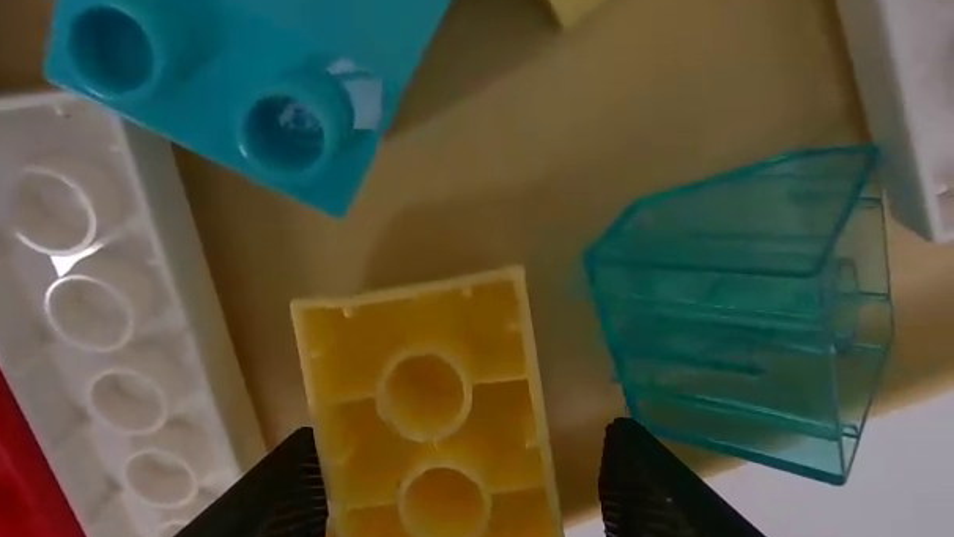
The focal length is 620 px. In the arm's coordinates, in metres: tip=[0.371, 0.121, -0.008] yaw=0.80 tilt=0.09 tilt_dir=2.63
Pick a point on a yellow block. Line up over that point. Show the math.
Yellow block: at (438, 443)
Where the gripper would land: (466, 458)
Error right in the image ~ -0.004 m
Error up in the image ~ 0.011 m
Image right, in the arm's axes = (cos(yaw), sin(yaw)) = (cos(0.80), sin(0.80)) = (0.697, 0.717)
Image up, in the arm's axes = (-sin(yaw), cos(yaw)) = (-0.717, 0.697)
Move = error right * image right + error up * image up = -0.004 * (0.697, 0.717) + 0.011 * (-0.717, 0.697) = (-0.011, 0.005) m
New position = tip + move = (0.371, 0.121) + (-0.011, 0.005) = (0.360, 0.126) m
Length of the move = sqrt((-0.011)**2 + 0.005**2) = 0.012 m
Lined up already (within 0.02 m)? 0.012 < 0.02, so yes
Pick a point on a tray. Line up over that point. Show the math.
Tray: at (576, 128)
Where the gripper would land: (466, 458)
Error right in the image ~ 0.016 m
Error up in the image ~ 0.049 m
Image right, in the arm's axes = (cos(yaw), sin(yaw)) = (cos(0.80), sin(0.80)) = (0.697, 0.717)
Image up, in the arm's axes = (-sin(yaw), cos(yaw)) = (-0.717, 0.697)
Move = error right * image right + error up * image up = 0.016 * (0.697, 0.717) + 0.049 * (-0.717, 0.697) = (-0.024, 0.046) m
New position = tip + move = (0.371, 0.121) + (-0.024, 0.046) = (0.347, 0.167) m
Length of the move = sqrt((-0.024)**2 + 0.046**2) = 0.052 m
Lined up already (within 0.02 m)? 0.052 >= 0.02, so no
